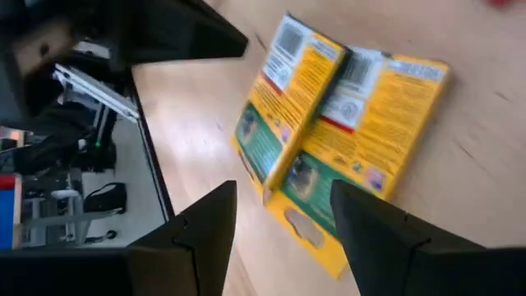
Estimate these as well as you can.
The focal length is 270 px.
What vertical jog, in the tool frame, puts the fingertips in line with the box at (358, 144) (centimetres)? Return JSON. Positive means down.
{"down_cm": -0.8}
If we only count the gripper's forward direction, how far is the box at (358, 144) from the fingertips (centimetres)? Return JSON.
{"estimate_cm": 3.4}
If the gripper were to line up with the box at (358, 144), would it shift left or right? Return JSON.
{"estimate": "right"}
